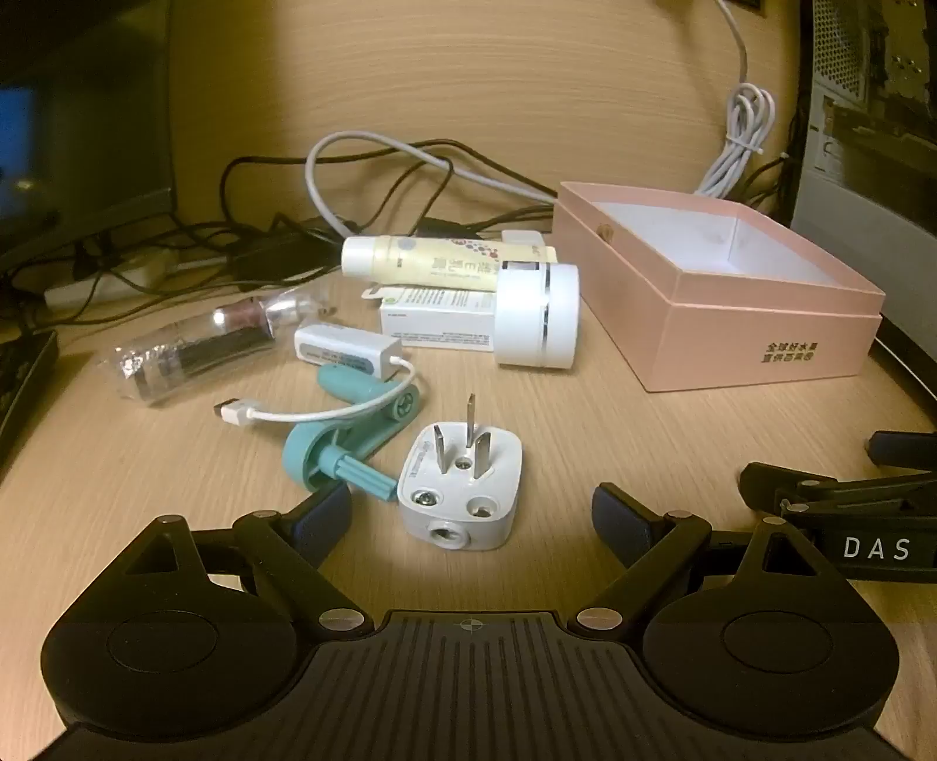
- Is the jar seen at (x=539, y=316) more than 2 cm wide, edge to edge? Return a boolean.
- true
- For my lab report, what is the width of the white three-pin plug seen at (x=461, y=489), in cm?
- 4.0 cm
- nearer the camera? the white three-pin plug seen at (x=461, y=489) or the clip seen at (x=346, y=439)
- the white three-pin plug
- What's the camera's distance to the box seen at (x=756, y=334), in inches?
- 7.5 in
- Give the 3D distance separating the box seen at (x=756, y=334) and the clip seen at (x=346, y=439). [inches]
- 8.1 in
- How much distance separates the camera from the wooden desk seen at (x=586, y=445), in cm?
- 18.4 cm
